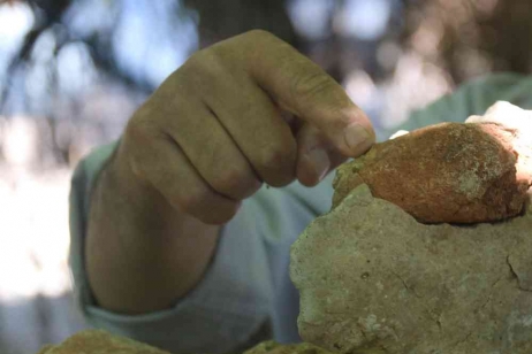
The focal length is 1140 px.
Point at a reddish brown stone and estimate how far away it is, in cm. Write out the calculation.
Pixel: (442, 174)
Endpoints: (339, 171), (530, 176)
Size in pixels = sqrt((530 - 339)^2 + (176 - 171)^2) = 191 px
True size ≈ 8.6 cm
Depth = focal length * true size / size in pixels = 1140 * 8.6 / 191 = 51.3 cm
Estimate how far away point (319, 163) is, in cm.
59.8
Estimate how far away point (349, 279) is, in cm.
50.8
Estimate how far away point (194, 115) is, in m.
0.595
